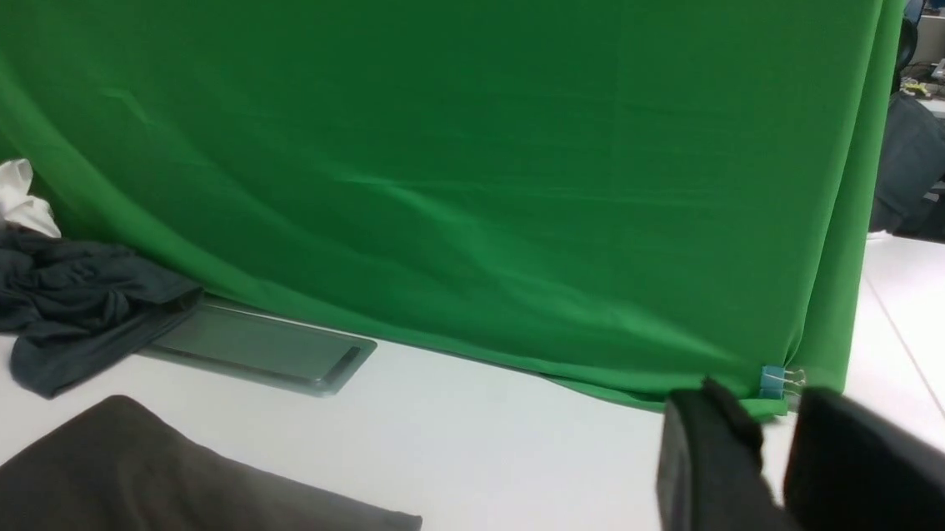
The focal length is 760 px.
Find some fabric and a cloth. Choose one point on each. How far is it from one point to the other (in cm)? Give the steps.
Fabric: at (496, 146), depth ≈ 66.9 cm
Cloth: at (77, 295), depth ≈ 68.0 cm
Difference in the image plane ≈ 39.6 cm
Depth difference = 68.0 - 66.9 = 1.1 cm
Straight-line distance = √(difference in the image plane² + depth difference²) = √(39.6² + 1.1²) = 39.6 cm
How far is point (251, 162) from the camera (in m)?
0.730
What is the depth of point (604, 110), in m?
0.631
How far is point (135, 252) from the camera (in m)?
0.774
